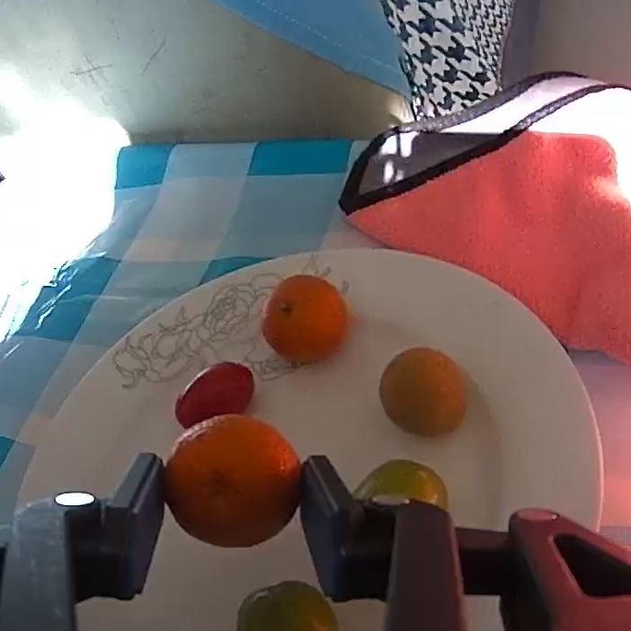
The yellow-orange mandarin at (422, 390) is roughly 3 centimeters across.
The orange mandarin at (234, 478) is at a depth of 13 centimeters.
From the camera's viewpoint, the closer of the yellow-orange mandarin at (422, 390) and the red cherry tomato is the yellow-orange mandarin.
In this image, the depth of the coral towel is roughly 21 centimeters.
